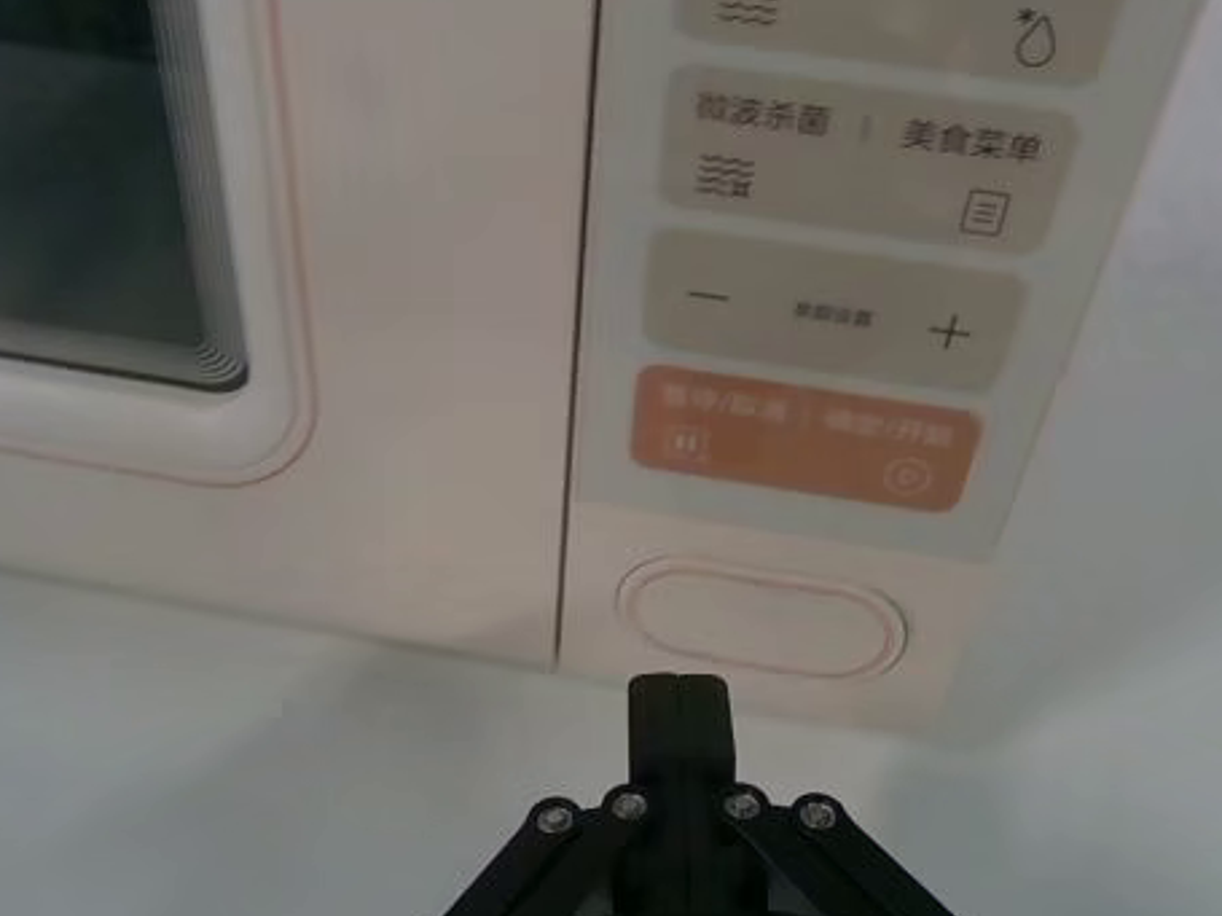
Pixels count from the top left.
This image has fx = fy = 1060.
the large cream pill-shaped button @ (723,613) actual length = 5.7 centimetres
